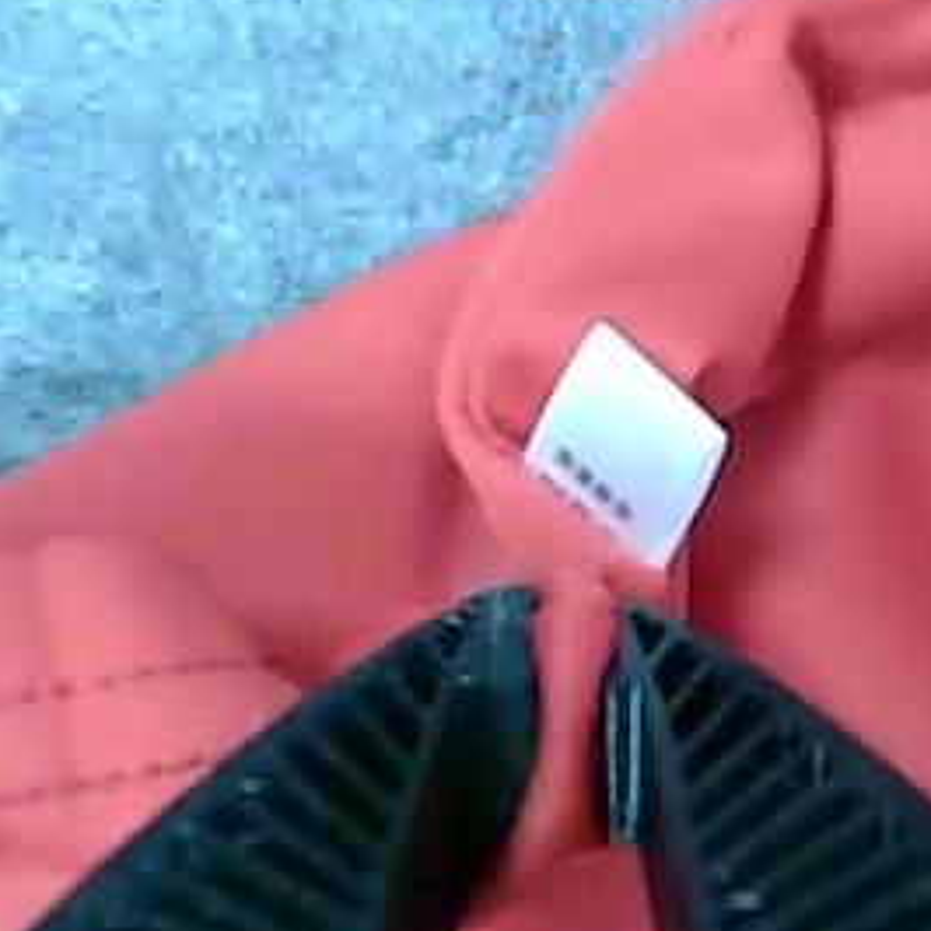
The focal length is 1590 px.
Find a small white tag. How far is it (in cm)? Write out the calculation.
Location: (631, 449)
Endpoints: (557, 386), (697, 501)
Size in pixels = √((697 − 557)² + (501 − 386)²) = 181 px
True size ≈ 1.6 cm
Distance from the camera = focal length × true size ÷ size in pixels = 1590 × 1.6 ÷ 181 = 14.1 cm
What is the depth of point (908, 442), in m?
0.145
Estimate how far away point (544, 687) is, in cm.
13.1
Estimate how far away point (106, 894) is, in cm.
9.2
